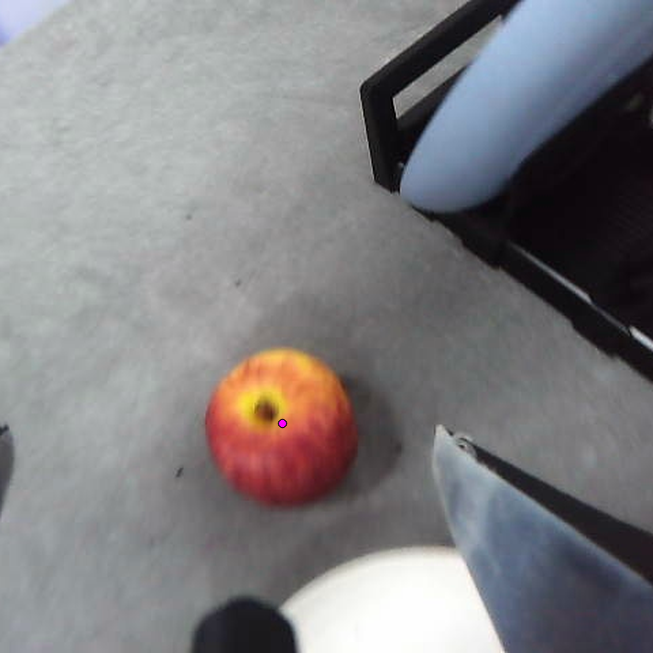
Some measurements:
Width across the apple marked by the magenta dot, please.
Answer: about 6.7 cm
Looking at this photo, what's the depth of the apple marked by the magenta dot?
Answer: about 26.9 cm
